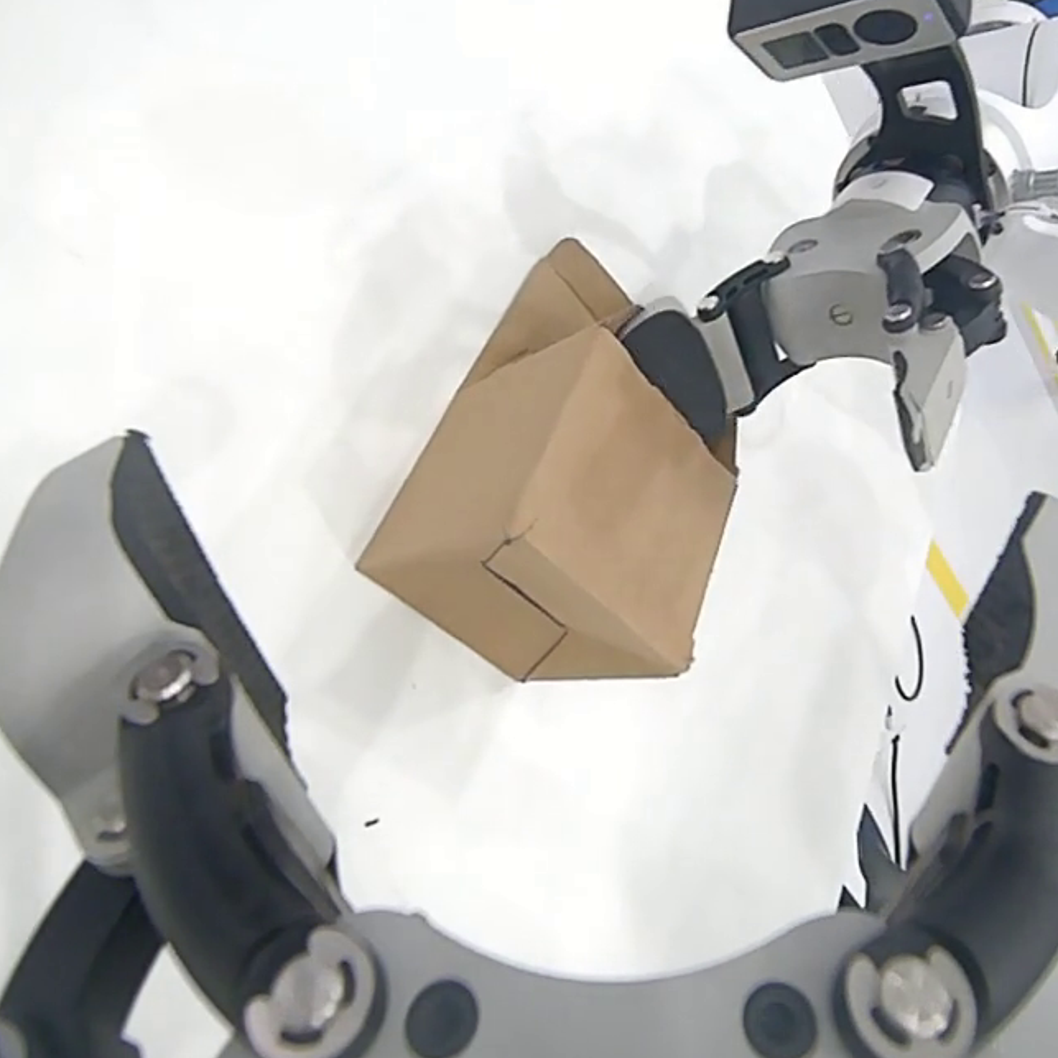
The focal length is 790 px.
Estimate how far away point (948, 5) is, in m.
0.211
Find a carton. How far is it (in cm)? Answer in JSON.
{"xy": [583, 586], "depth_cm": 22.6}
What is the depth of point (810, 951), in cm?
5.9
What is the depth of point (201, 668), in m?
0.081
